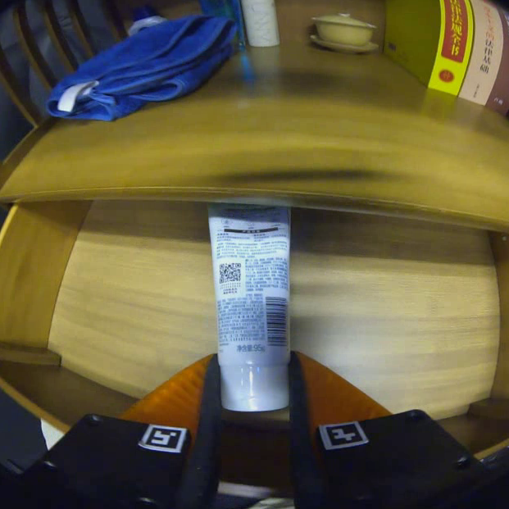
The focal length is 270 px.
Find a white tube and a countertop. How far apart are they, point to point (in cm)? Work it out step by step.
White tube: at (249, 292), depth ~ 13.5 cm
Countertop: at (297, 152), depth ~ 14.4 cm
Gap across the image ~ 9.3 cm
Depth gap = 14.4 - 13.5 = 0.9 cm
Total distance = sqrt(gap across the image**2 + depth gap**2) = sqrt(9.3**2 + 0.9**2) = 9.3 cm
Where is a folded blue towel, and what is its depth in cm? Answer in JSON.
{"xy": [145, 66], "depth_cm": 15.3}
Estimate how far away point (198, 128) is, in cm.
16.6
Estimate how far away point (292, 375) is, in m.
0.12
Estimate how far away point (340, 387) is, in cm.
9.9
